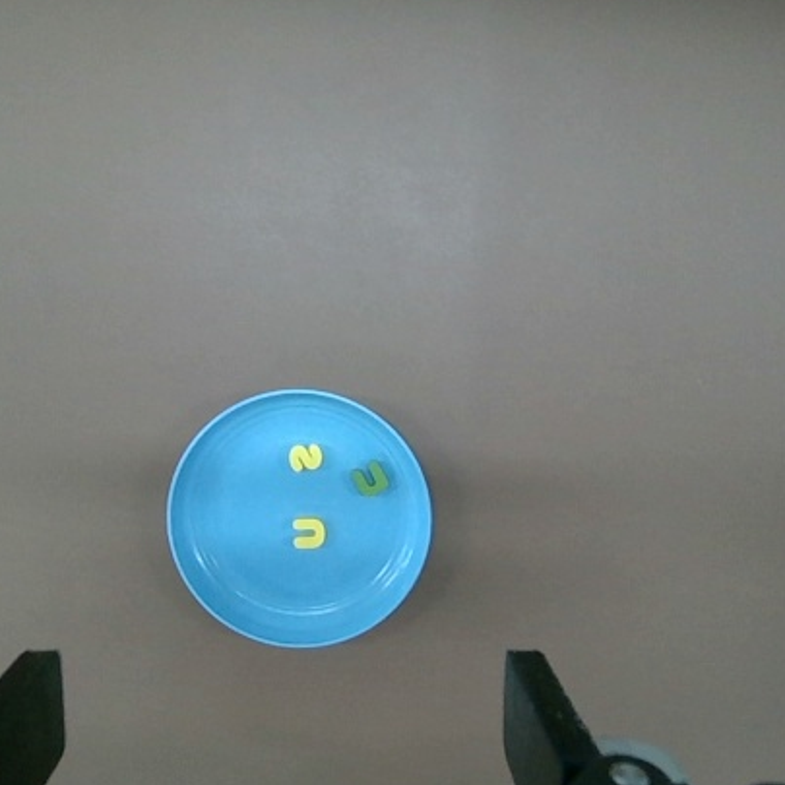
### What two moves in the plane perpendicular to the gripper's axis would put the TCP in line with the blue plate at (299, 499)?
Left by 17 millimetres; down by 64 millimetres.

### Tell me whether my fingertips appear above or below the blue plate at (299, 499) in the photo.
Below.

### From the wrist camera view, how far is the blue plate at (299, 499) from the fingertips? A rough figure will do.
Approximately 416 millimetres.

